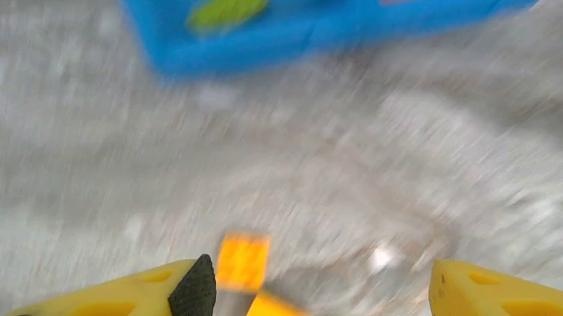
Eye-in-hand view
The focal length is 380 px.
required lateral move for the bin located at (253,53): left
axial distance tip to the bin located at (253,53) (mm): 197
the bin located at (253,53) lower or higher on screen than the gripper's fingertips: higher
